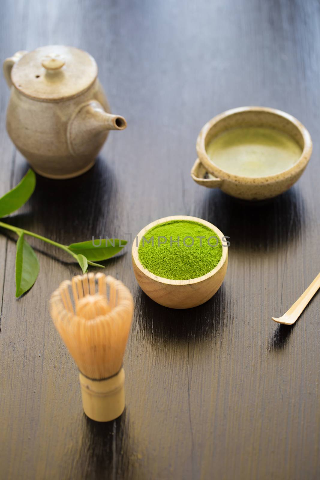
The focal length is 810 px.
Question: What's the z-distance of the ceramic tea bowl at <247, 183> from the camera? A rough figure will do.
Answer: 730 mm

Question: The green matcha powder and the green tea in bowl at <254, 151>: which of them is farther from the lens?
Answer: The green tea in bowl

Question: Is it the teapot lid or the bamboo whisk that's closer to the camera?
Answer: The bamboo whisk

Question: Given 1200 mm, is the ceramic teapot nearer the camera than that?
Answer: Yes

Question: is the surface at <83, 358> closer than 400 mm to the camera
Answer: No

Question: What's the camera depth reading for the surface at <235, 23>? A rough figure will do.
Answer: 971 mm

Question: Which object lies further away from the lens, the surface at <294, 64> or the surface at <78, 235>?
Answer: The surface at <294, 64>

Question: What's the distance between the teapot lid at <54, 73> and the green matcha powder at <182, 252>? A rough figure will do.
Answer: 212 mm

